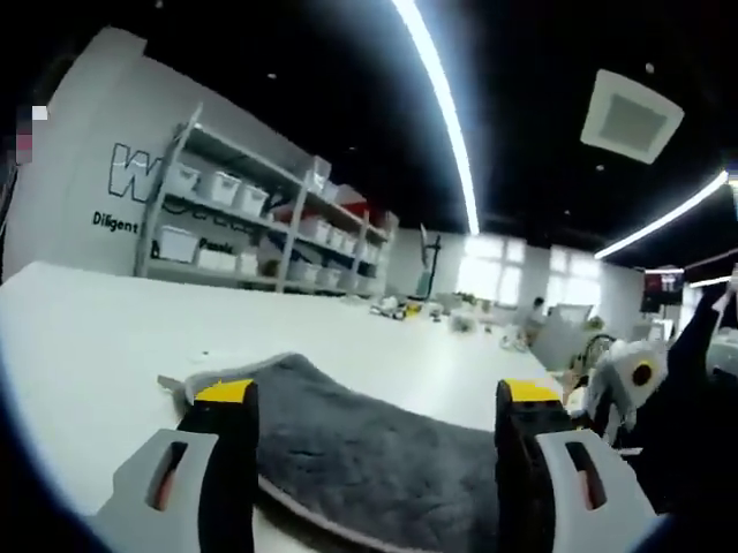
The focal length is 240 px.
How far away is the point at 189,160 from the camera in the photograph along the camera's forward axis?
1678mm

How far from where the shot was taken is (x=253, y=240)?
2729 millimetres

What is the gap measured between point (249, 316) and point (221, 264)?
1.904 m

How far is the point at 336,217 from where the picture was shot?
141.14 inches

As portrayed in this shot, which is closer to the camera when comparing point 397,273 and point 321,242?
point 321,242

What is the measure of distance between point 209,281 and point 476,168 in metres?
3.846

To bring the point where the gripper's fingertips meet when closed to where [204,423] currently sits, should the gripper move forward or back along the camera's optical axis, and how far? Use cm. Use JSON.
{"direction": "back", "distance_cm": 6.1}

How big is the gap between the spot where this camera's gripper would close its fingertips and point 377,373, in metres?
0.309

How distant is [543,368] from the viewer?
1.928 feet

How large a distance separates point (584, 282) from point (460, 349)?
5764 mm

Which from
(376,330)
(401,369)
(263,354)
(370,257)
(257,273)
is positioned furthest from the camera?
(370,257)

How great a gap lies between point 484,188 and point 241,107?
3.869 metres

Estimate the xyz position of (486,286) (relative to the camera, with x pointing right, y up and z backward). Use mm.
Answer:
(2624, -226, -5310)

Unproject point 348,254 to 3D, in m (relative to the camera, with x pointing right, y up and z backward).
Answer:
(-0.370, 0.338, -3.659)

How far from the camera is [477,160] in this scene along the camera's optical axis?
2.979 meters

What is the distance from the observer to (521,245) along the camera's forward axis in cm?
503.8

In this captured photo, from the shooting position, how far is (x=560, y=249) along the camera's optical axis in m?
4.544

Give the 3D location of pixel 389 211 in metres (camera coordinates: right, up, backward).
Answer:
(0.357, 1.489, -5.468)

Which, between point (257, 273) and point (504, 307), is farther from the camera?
point (504, 307)

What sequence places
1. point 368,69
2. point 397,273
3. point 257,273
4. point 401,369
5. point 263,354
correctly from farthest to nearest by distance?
point 397,273
point 257,273
point 368,69
point 401,369
point 263,354

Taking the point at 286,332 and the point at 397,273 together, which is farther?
the point at 397,273

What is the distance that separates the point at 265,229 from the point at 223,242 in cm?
64.2

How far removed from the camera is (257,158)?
6.185 feet

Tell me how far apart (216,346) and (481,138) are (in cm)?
323.0

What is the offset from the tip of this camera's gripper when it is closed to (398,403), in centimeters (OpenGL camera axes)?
(3.7, -12.5, -18.1)

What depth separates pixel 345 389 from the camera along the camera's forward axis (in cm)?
26.4

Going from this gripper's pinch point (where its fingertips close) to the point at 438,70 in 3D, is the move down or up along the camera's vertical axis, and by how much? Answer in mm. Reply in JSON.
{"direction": "up", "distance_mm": 1610}
